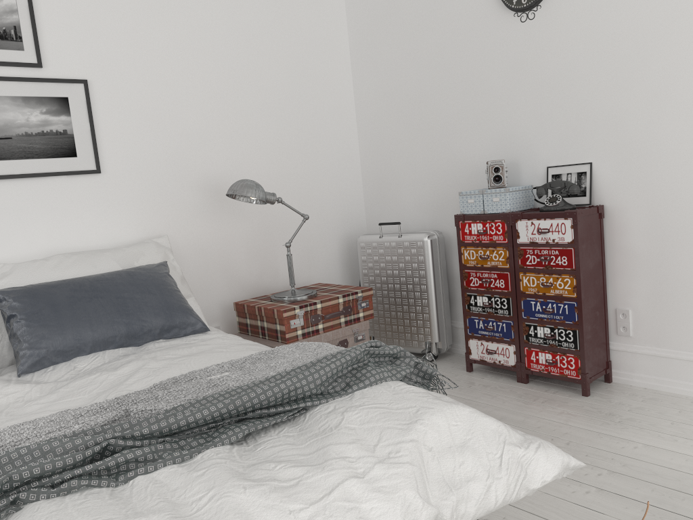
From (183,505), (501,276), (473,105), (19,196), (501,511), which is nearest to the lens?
(183,505)

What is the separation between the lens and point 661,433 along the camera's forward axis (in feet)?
8.27

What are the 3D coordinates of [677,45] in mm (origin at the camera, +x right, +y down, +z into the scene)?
(1491, -967, 2702)

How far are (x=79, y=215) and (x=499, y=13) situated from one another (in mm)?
2537

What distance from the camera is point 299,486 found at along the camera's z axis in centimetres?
135

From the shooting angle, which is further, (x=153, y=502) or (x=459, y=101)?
(x=459, y=101)

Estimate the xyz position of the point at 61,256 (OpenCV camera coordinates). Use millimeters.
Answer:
(-1362, -18, 2873)

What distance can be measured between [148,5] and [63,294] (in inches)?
68.6

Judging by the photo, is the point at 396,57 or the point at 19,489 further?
the point at 396,57

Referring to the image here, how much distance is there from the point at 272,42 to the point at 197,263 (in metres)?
1.51

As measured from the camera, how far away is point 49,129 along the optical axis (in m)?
3.03

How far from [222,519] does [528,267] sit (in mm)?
2310

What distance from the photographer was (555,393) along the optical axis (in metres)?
3.08

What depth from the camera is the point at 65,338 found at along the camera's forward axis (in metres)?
2.46

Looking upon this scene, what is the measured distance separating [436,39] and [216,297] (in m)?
2.09

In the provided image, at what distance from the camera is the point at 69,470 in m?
1.38

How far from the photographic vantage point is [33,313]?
2485 mm

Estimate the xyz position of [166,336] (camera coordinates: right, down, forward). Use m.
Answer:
(-0.82, 0.35, 2.75)

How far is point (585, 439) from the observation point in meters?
2.54

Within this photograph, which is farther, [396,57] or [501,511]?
[396,57]

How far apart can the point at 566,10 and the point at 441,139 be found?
3.41 feet

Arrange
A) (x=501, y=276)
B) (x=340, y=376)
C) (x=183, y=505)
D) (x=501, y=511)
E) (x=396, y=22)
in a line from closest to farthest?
1. (x=183, y=505)
2. (x=340, y=376)
3. (x=501, y=511)
4. (x=501, y=276)
5. (x=396, y=22)

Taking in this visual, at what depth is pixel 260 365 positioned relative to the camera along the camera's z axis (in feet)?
7.02
